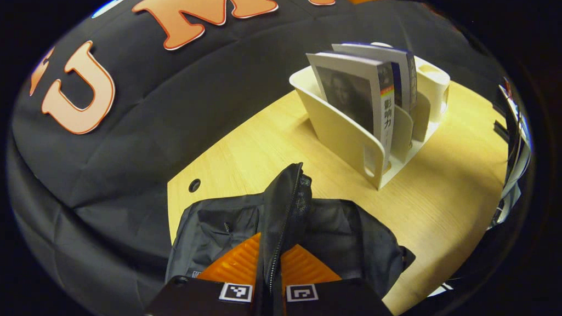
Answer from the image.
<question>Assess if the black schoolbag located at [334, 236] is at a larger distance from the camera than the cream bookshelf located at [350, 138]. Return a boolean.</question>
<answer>False</answer>
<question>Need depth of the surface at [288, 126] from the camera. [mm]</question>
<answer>Around 536 millimetres.</answer>
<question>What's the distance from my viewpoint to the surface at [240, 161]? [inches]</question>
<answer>Around 20.4 inches.</answer>
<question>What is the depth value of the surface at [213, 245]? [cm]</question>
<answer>Around 28.6 centimetres.</answer>
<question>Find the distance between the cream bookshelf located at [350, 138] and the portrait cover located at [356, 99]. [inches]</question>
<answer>Around 2.9 inches.</answer>
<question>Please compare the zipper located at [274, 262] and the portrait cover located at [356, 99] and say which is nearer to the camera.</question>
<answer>The zipper.</answer>
